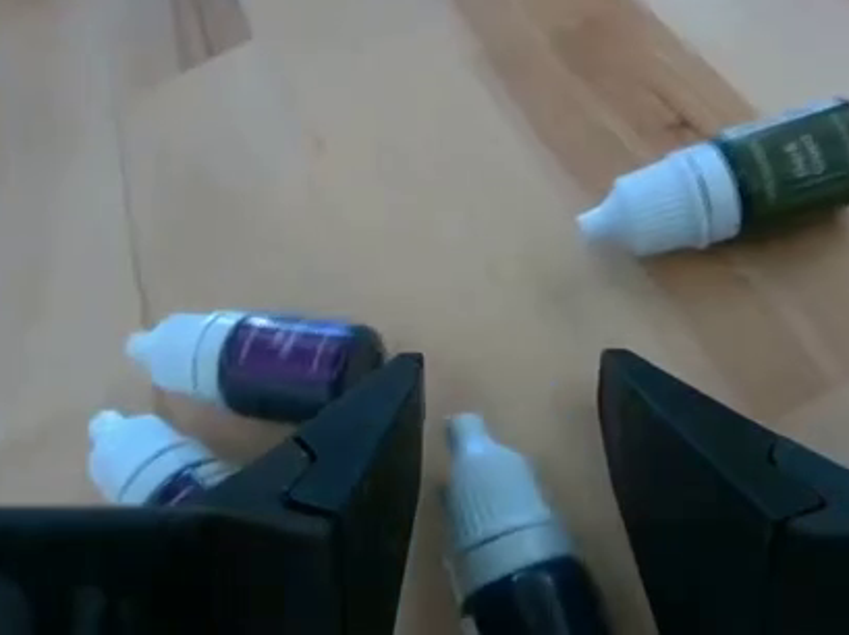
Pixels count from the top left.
(1) Does the dark green dropper near 746,181 fall inside the right half of the frame?
Solution: Yes
(2) Putting the small dropper bottle near 493,532 into the spot the dark green dropper near 746,181 currently occupies means moving it which way in the image, right or left?
Solution: Right
